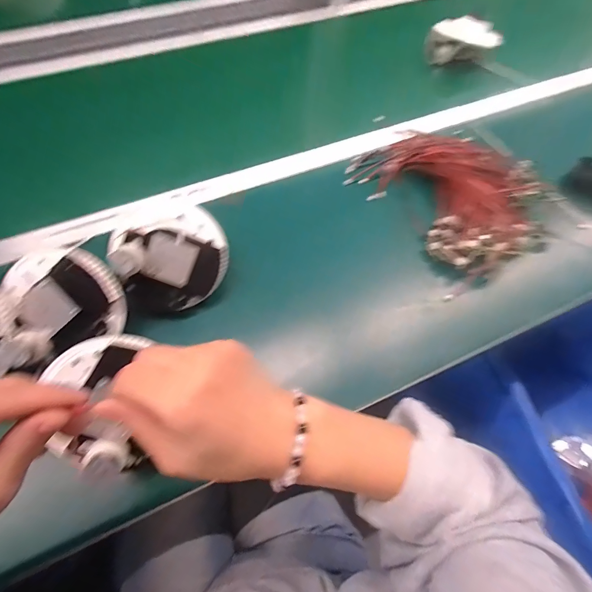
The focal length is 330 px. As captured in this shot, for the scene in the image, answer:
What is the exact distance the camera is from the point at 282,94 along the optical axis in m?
1.022

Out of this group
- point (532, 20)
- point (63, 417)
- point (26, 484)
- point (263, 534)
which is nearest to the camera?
point (63, 417)

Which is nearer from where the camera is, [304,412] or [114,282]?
[304,412]

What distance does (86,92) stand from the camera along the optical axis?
0.693 metres

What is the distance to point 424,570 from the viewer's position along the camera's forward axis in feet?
0.762

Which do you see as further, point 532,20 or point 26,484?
point 532,20

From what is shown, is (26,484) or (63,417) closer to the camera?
(63,417)

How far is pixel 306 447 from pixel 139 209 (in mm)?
407

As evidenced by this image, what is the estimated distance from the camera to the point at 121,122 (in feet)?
2.690

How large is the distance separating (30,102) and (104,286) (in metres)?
0.486

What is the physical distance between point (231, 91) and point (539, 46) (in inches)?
47.63

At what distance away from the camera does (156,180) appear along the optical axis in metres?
1.055

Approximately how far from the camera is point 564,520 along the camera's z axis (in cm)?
46.8

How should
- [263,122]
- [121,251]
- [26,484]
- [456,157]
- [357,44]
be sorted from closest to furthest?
[26,484] < [121,251] < [456,157] < [357,44] < [263,122]

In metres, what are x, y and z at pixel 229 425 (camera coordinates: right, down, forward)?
(-0.032, 0.063, 0.163)

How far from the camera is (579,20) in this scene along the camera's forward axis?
3.926 ft

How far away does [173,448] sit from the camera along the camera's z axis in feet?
0.532

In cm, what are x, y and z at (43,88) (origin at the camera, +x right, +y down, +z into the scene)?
(-45.8, -37.7, 60.8)

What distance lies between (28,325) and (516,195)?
23.56 inches

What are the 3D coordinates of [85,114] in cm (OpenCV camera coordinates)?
(-45.6, -39.2, 72.4)

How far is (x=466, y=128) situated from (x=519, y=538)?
0.587 metres

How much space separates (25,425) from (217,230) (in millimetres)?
269

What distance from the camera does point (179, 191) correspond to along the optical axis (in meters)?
0.499
